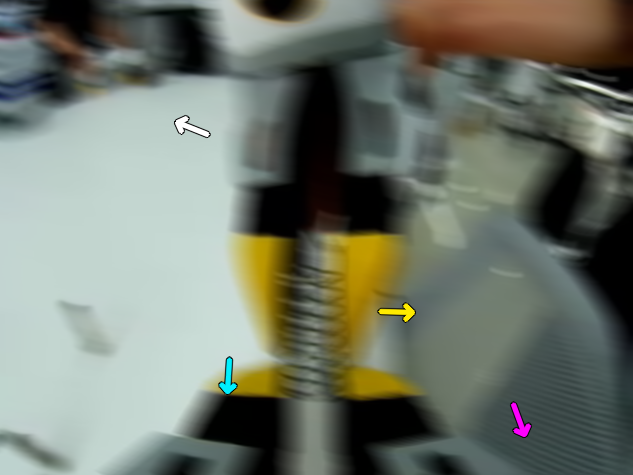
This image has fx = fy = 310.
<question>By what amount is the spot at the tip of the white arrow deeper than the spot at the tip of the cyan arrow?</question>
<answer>Something like 65.2 centimetres.</answer>
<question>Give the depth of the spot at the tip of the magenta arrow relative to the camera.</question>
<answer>Its depth is about 15.6 centimetres.</answer>
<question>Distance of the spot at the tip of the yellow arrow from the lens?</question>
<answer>The spot at the tip of the yellow arrow sits about 31.8 centimetres away.</answer>
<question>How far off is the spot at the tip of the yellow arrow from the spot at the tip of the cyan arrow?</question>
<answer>It comes to 27.1 centimetres.</answer>
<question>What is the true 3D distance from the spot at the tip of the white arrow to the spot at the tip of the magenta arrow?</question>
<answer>Roughly 90.0 centimetres.</answer>
